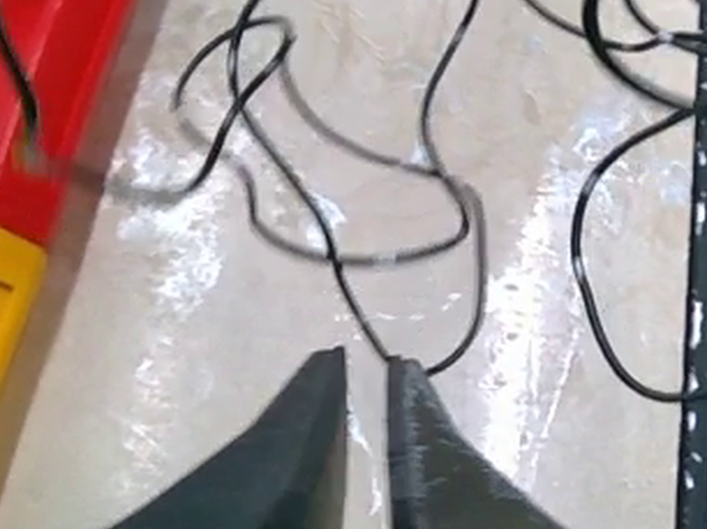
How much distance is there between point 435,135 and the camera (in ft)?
1.132

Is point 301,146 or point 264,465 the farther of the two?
point 301,146

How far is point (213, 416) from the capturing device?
0.308 m

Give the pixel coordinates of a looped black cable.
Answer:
(447, 47)

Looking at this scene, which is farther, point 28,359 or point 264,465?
point 28,359

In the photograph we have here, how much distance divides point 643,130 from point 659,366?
0.095 metres

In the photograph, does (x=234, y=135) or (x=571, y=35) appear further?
(x=571, y=35)

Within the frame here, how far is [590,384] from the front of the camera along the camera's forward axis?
32.0cm

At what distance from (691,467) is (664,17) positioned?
0.186m

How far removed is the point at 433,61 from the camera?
0.355 metres

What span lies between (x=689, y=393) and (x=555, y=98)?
125 mm

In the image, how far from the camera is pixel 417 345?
32.0 centimetres

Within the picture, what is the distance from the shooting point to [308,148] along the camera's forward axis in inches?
13.36

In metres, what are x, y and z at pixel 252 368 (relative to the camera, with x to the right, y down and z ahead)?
(-0.034, 0.035, 0.314)

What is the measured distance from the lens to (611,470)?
0.312m

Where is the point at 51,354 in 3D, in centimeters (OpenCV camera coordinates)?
(-10.1, 3.0, 31.0)

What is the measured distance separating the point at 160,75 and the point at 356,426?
0.250 m

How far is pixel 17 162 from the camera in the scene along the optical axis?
0.285 m
